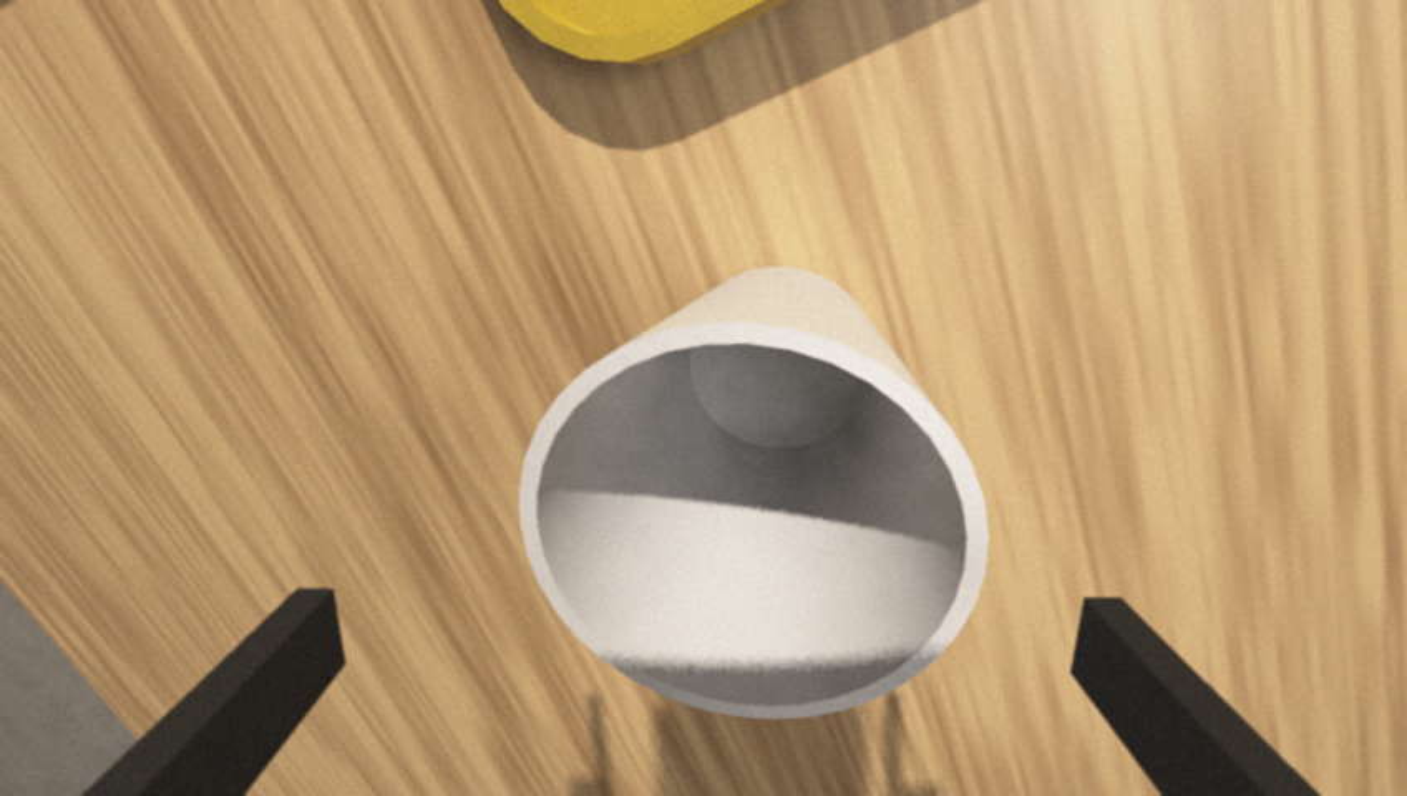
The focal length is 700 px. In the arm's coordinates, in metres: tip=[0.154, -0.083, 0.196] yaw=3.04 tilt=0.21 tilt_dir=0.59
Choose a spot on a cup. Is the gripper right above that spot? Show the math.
Cup: pixel (755, 506)
Spot straight below the gripper: (774, 343)
Error right in the image: about -0.001 m
Error up in the image: about -0.033 m
Image right, in the arm's axes = (cos(yaw), sin(yaw)) = (cos(3.04), sin(3.04)) = (-0.995, 0.101)
Image up, in the arm's axes = (-sin(yaw), cos(yaw)) = (-0.101, -0.995)
Move = error right * image right + error up * image up = -0.001 * (-0.995, 0.101) + (-0.033) * (-0.101, -0.995) = (0.004, 0.033) m
New position = tip + move = (0.154, -0.083) + (0.004, 0.033) = (0.158, -0.050) m
Distance to move = sqrt(0.004^2 + 0.033^2) = 0.033 m
Lined up (within 0.02 m)? 0.033 >= 0.02, so no
